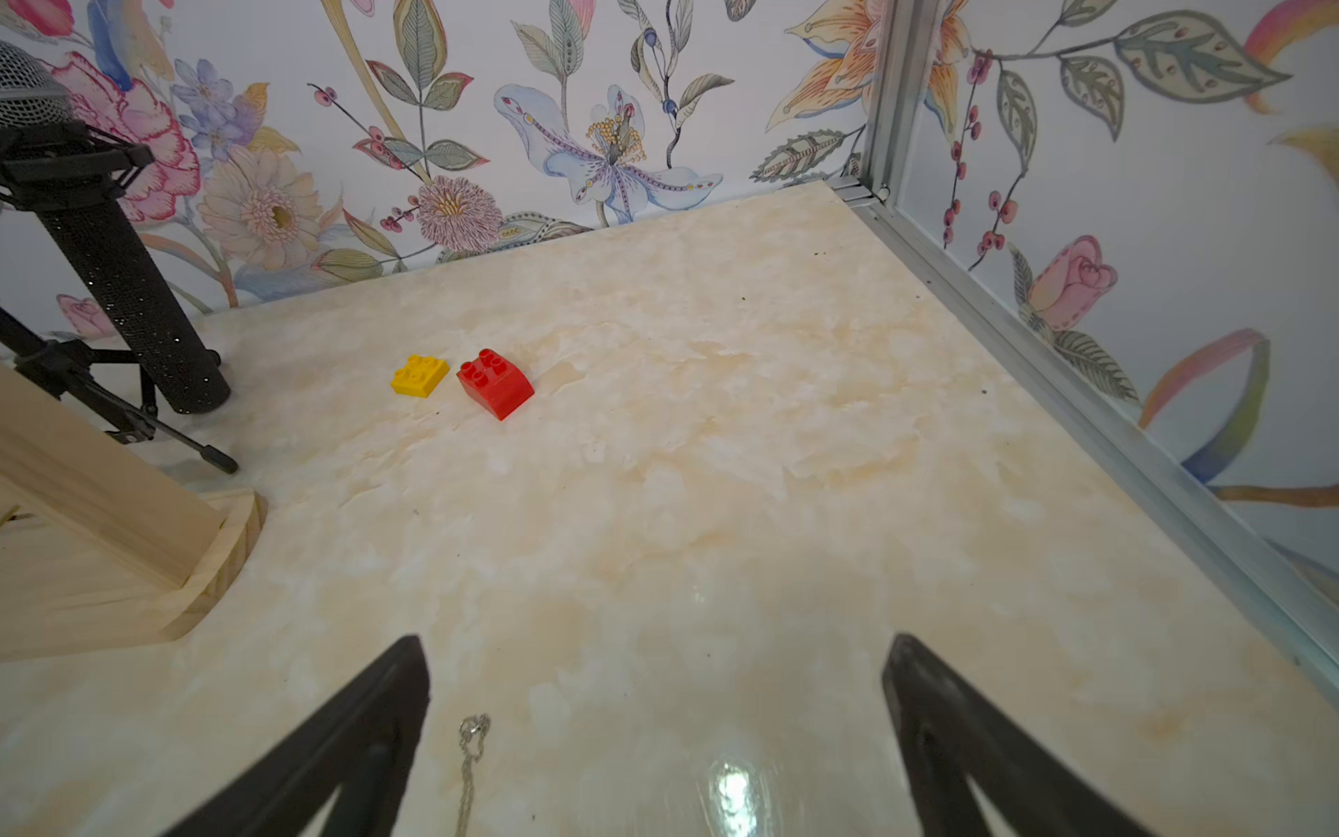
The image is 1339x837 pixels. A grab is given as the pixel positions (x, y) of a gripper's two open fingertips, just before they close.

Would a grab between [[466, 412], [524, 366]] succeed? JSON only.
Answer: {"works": true}

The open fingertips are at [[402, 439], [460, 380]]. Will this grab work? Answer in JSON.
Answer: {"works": false, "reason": "slips"}

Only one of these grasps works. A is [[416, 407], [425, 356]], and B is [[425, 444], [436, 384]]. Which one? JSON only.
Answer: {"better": "A", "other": "misses"}

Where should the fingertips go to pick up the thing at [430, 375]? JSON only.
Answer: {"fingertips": [[401, 407], [439, 356]]}

